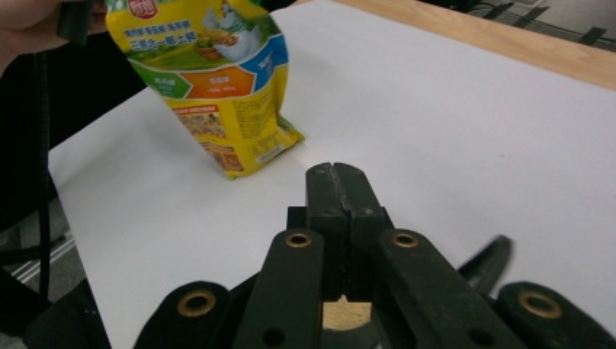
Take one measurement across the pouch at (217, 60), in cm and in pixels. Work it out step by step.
Real size ≈ 12.3 cm
Endpoints: (163, 100), (274, 19)
Size in pixels = √((274 − 163)² + (100 − 19)²) = 137 px
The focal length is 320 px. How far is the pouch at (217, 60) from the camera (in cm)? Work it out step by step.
Distance = focal length × real size ÷ size in pixels = 320 × 12.3 ÷ 137 = 28.7 cm
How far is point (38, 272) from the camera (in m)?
1.11
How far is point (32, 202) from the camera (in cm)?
112.8
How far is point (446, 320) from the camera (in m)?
0.05
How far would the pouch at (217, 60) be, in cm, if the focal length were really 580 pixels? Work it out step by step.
Distance = focal length × real size ÷ size in pixels = 580 × 12.3 ÷ 137 = 52.1 cm
